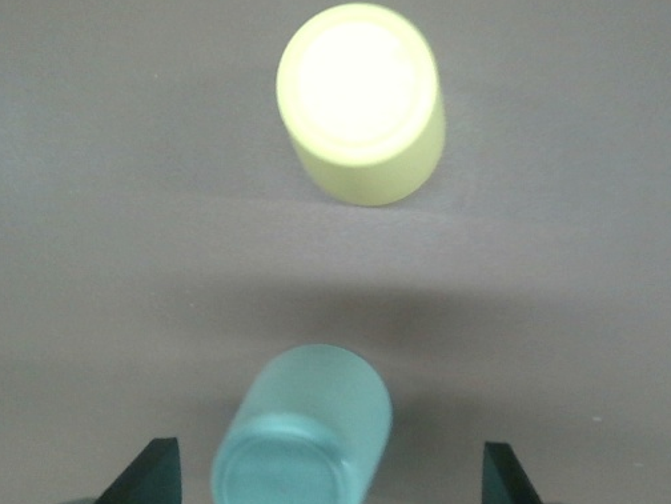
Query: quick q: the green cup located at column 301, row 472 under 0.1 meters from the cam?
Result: No.
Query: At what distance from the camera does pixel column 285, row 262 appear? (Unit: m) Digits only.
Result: 0.268
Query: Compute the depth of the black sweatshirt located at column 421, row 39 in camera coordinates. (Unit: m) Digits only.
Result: Not visible.
